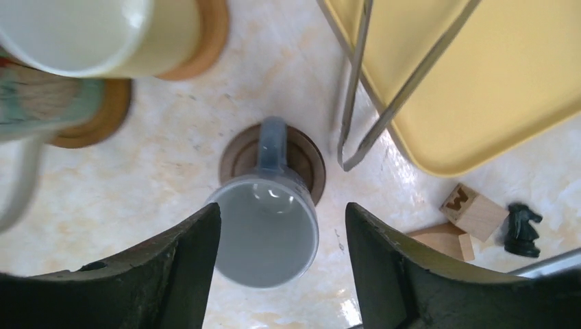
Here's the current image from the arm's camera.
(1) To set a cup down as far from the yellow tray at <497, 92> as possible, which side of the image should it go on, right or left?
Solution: Left
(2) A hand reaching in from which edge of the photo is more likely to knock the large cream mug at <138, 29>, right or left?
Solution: Left
